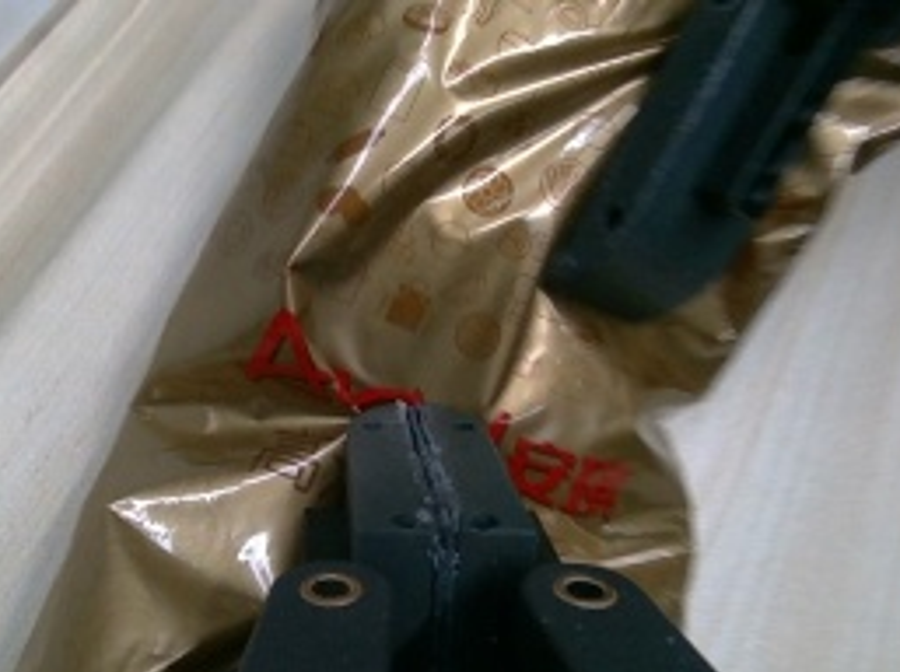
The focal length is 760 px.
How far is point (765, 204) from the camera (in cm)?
9.0
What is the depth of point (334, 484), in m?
0.09
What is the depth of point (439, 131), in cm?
9.3
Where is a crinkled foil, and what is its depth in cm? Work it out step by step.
Location: (460, 110)
Opposite edges: (235, 197), (674, 472)
Size in pixels = sqrt((674 - 235)**2 + (472 - 197)**2) = 518 px
True size ~ 6.7 cm
Depth = focal length * true size / size in pixels = 760 * 6.7 / 518 = 9.8 cm
